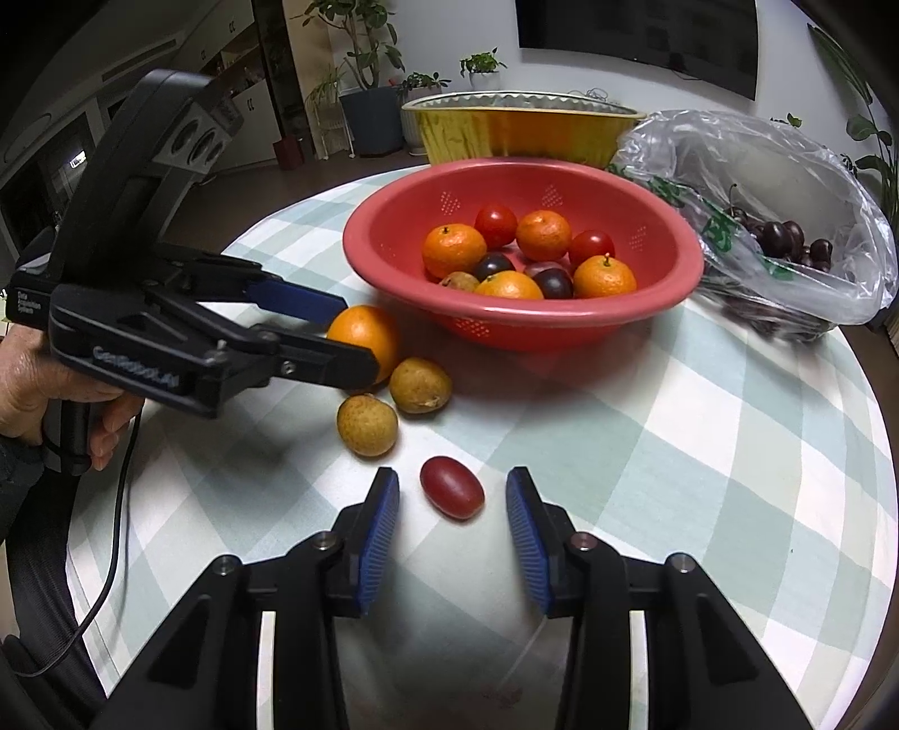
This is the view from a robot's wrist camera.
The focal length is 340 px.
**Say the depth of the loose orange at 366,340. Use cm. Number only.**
14.8

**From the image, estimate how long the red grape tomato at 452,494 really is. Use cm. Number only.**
2.8

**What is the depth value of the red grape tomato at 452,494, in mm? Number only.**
120

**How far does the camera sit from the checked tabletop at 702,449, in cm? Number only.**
13.1

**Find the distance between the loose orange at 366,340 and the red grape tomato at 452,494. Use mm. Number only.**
76

